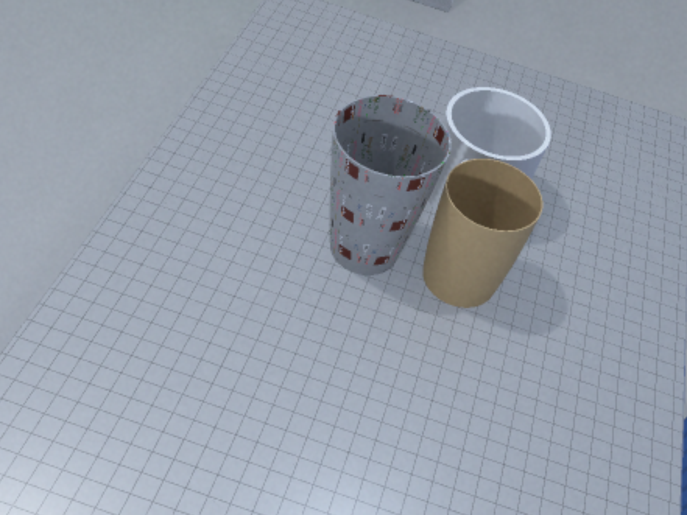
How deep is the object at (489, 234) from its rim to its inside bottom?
approx. 11 centimeters
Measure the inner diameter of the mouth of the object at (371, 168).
approx. 9 centimeters
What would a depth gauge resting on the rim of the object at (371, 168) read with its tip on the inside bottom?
approx. 14 centimeters
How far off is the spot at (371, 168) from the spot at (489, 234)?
approx. 14 centimeters
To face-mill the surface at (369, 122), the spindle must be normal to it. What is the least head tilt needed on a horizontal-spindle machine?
approx. 5 deg
